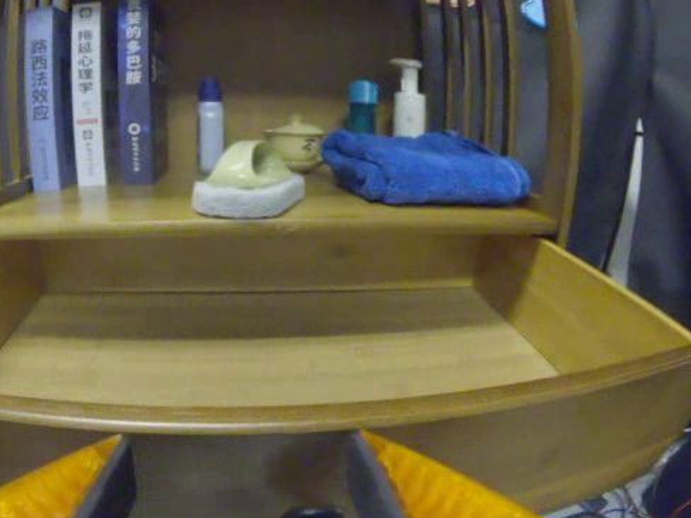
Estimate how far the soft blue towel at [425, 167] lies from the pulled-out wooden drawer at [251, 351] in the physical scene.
9.4 inches
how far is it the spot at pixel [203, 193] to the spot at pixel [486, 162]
10.6 inches
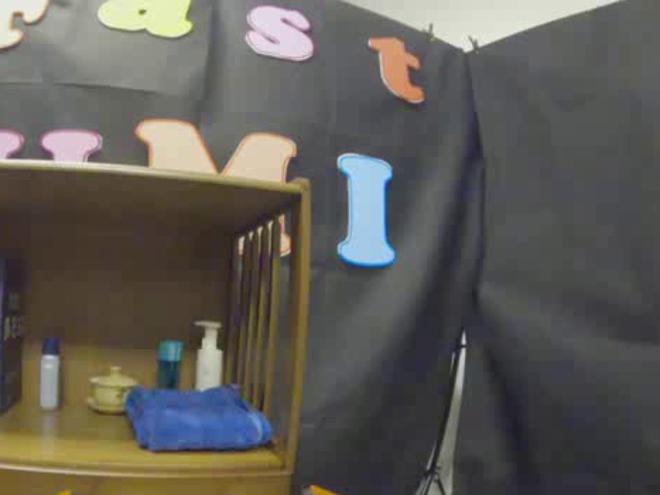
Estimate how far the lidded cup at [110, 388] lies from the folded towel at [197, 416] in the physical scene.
8.3 inches
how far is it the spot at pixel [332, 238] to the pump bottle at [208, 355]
17.5 inches
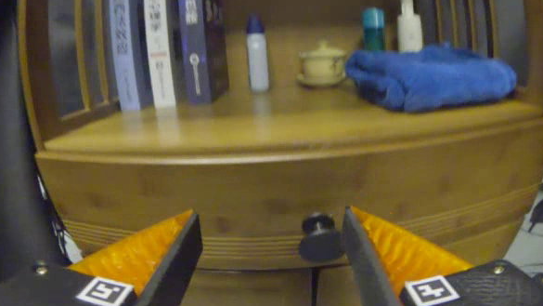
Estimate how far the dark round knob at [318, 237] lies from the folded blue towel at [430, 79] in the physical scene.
7.8 inches
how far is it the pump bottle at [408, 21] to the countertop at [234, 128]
15.2 inches
